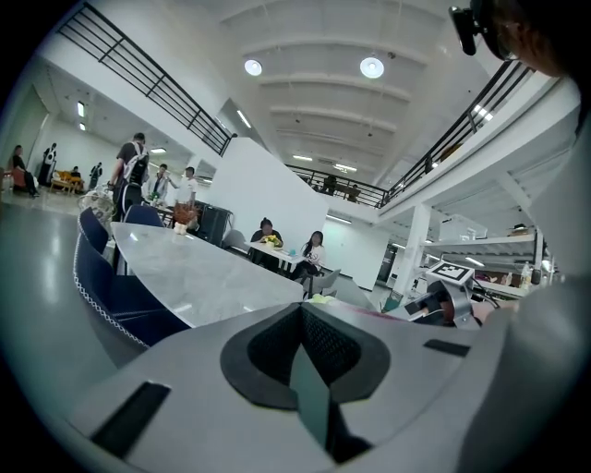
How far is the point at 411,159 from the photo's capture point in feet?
14.022

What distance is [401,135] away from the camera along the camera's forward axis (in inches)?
148.15

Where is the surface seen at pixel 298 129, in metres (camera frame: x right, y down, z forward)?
(0.058, -5.240, 5.885)

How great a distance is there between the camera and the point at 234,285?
0.535 m

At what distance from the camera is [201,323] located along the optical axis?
0.268m

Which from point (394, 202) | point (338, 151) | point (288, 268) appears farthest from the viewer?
point (338, 151)

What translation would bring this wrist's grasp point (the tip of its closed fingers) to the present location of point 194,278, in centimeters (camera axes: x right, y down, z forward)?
(-40.2, 10.8, 34.3)

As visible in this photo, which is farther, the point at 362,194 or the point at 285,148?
the point at 285,148

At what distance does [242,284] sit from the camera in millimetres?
583

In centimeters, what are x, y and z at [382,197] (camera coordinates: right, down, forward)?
(330.4, -152.7, 483.9)

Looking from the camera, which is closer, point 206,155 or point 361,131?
point 206,155

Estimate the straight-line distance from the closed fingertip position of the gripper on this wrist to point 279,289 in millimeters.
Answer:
606

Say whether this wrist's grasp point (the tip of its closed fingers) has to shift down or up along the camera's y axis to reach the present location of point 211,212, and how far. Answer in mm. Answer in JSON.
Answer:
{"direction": "up", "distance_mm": 671}

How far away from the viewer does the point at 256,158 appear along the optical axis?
3.960 meters

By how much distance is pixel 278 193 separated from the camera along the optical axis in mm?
3710

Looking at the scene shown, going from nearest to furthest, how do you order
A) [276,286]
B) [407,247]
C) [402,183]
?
[276,286]
[407,247]
[402,183]

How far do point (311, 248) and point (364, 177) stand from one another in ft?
23.789

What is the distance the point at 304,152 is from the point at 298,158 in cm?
46.2

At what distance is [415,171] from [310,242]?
3.794 m

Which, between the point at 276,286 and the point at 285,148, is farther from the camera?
the point at 285,148

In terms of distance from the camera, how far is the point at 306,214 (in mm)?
3574

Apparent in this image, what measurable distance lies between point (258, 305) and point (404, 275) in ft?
9.048

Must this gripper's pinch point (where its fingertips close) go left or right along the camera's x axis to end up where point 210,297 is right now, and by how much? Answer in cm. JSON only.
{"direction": "left", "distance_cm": 29.0}

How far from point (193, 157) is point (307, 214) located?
3.957 metres

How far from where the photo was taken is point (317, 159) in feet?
24.182

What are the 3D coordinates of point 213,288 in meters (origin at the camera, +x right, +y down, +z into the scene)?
(-0.307, 0.192, 0.451)

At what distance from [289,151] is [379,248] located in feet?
24.059
